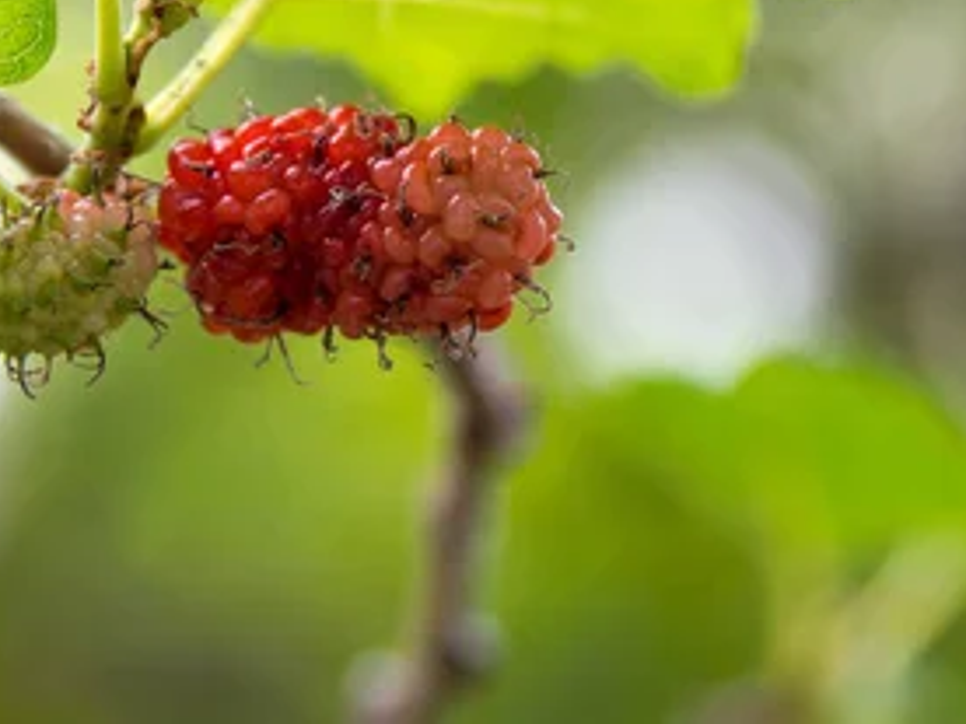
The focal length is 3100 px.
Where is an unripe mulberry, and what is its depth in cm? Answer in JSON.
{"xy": [355, 225], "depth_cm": 19.1}
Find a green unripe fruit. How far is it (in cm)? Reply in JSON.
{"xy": [43, 281], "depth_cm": 17.9}
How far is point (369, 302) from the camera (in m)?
0.189
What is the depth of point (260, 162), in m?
0.193
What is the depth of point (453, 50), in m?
0.240
